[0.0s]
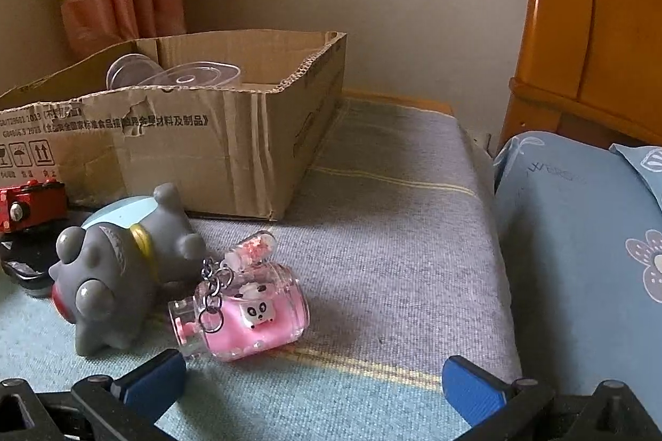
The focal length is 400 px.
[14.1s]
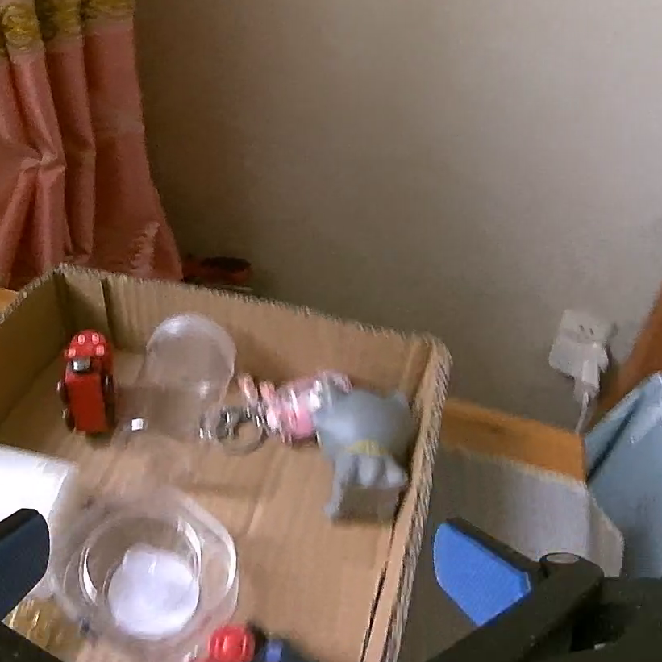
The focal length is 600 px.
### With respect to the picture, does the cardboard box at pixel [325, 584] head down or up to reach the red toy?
up

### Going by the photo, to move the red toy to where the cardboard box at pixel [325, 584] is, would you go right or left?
right

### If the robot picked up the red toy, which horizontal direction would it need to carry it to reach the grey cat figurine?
right

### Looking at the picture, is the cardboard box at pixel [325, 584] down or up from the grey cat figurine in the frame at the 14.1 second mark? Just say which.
down

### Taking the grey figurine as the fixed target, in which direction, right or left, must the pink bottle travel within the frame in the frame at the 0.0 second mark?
left

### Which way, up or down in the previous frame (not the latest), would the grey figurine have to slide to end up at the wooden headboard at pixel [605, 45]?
up

